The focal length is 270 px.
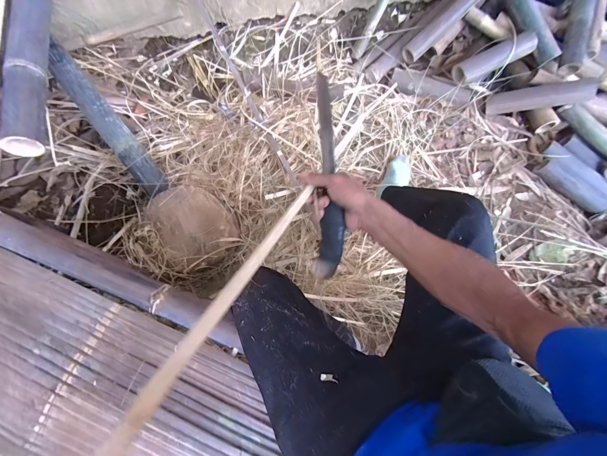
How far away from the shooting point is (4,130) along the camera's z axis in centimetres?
63.9

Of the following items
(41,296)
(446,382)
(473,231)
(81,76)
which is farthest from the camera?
(81,76)

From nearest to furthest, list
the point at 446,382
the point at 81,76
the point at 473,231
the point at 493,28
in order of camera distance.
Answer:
the point at 446,382 → the point at 473,231 → the point at 81,76 → the point at 493,28

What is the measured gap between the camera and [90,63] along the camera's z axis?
3.332ft

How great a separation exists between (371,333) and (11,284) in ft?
3.039

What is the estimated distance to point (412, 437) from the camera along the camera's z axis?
1.248 feet

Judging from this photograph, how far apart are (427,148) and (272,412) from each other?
1.028m

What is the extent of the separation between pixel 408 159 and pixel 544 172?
522 mm

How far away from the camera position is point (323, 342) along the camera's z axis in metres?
0.498

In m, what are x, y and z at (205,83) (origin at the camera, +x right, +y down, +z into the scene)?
(-0.399, -0.589, 1.106)

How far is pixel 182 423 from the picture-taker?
1.641 ft

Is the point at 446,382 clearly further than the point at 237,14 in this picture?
No

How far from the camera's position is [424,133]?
1076 millimetres

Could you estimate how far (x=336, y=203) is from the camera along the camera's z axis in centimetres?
42.9

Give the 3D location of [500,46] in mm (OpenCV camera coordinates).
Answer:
(750, -688, 1031)

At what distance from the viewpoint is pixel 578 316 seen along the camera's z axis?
831 millimetres

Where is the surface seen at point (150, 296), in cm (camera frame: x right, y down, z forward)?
(-32.0, 14.4, 56.7)

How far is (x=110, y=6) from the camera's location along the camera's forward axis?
3.221ft

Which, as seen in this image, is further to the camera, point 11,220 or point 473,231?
point 11,220

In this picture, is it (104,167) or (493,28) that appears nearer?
(104,167)

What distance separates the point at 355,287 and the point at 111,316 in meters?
0.670

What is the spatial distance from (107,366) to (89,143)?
0.815 metres

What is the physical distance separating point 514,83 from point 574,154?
0.367 meters
